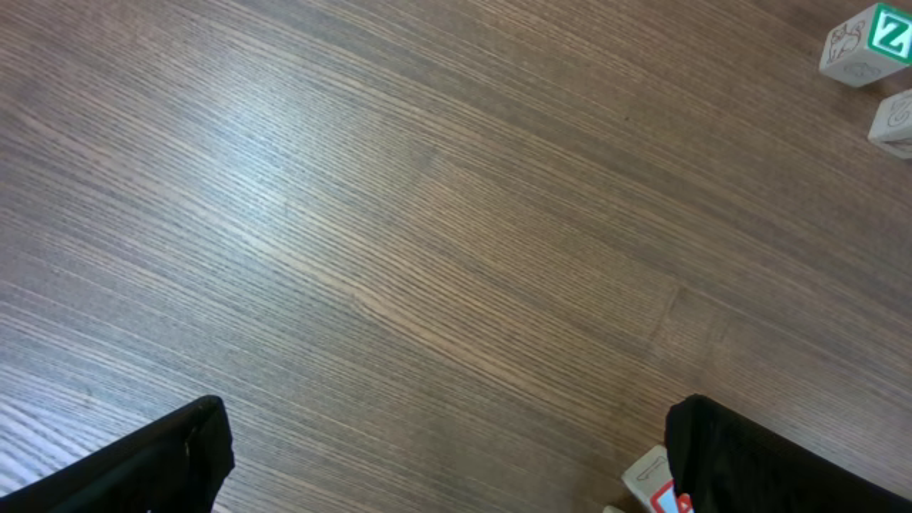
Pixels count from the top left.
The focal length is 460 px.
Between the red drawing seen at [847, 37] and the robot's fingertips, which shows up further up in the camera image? In the camera image, the red drawing seen at [847, 37] appears further up.
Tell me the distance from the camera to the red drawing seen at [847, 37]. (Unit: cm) 27.7 centimeters from the camera.
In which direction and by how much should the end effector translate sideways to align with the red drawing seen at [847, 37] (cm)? Estimate: 23.6 centimeters to the right.
